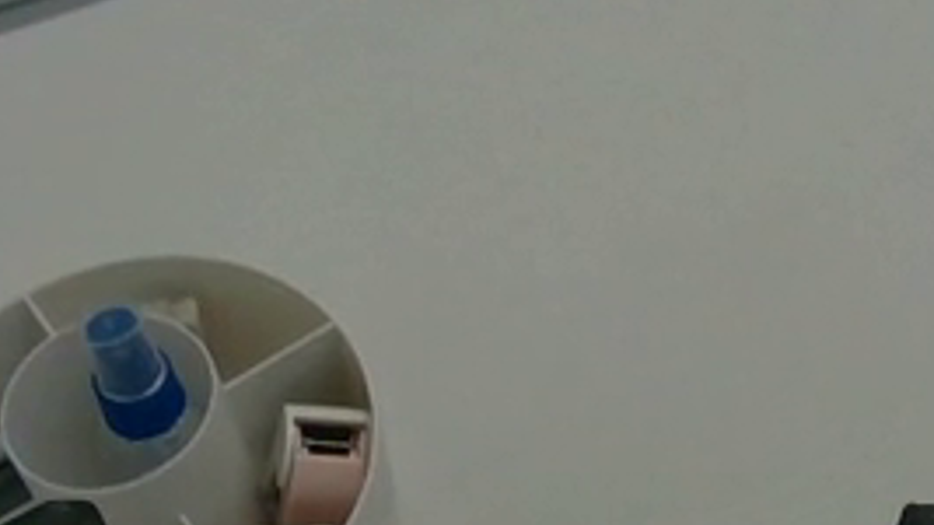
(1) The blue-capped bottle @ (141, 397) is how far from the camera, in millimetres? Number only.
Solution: 366
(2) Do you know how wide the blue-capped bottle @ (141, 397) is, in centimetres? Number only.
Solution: 2.2
